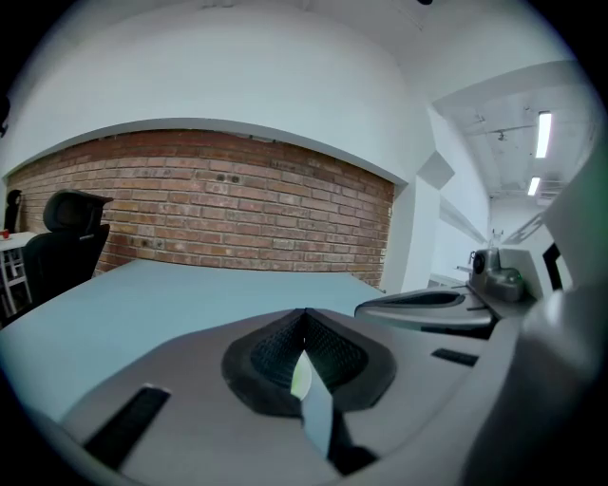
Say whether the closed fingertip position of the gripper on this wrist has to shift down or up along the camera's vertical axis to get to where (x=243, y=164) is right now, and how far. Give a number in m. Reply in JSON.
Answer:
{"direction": "up", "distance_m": 0.416}

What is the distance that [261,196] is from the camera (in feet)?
2.144

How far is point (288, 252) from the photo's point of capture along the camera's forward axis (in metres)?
0.728

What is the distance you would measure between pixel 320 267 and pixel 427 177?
1.004 m

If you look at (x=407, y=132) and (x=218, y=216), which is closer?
(x=218, y=216)

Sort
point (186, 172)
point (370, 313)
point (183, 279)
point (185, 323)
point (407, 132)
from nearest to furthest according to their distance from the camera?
1. point (370, 313)
2. point (185, 323)
3. point (183, 279)
4. point (186, 172)
5. point (407, 132)

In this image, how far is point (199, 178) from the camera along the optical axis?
548mm

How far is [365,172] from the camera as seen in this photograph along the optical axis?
0.824 m

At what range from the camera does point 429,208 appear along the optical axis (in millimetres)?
820

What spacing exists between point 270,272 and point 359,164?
768 mm

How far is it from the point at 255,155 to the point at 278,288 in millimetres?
623

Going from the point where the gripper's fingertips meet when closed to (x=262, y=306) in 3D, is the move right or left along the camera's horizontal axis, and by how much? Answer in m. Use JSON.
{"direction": "left", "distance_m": 0.132}

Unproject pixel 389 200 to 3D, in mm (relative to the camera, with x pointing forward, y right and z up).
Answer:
(916, 611, 286)

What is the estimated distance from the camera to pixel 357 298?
1.719 feet

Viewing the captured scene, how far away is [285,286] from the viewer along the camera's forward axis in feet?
1.862

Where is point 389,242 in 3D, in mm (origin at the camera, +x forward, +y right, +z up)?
(944, 625, -14)

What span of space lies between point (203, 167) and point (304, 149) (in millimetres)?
512

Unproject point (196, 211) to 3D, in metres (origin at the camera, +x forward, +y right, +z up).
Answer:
(0.562, -0.495, 0.136)

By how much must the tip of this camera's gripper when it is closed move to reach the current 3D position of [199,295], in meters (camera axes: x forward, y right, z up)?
(0.263, -0.335, -0.120)

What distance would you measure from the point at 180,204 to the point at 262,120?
20.64 inches

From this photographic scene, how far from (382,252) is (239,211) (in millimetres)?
947

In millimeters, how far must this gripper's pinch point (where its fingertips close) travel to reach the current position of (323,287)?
523

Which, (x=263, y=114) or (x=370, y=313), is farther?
(x=263, y=114)

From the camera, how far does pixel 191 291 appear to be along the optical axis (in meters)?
0.380

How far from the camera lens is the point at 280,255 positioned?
717 mm

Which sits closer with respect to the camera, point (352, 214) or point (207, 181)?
point (207, 181)

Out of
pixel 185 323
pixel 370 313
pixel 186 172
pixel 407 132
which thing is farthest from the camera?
pixel 407 132
